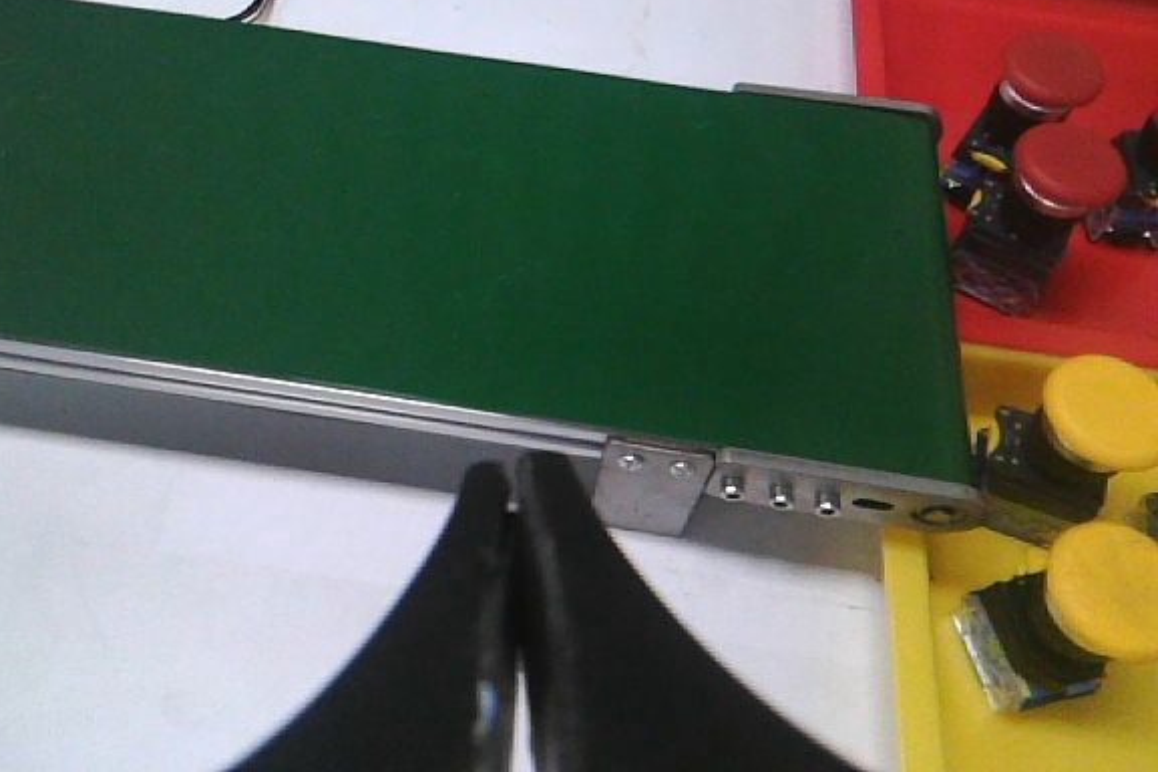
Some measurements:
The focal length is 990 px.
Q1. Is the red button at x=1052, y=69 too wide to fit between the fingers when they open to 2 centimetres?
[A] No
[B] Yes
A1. B

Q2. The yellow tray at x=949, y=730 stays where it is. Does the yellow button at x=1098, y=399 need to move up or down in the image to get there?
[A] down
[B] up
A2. A

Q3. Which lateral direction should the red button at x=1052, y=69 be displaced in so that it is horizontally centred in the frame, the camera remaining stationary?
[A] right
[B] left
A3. B

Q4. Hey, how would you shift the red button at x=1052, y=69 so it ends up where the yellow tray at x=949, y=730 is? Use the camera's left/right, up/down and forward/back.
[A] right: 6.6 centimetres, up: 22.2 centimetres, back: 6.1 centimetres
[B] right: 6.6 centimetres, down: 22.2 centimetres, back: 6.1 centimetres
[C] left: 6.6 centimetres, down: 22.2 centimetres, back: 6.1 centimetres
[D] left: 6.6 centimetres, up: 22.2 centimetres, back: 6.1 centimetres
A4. C

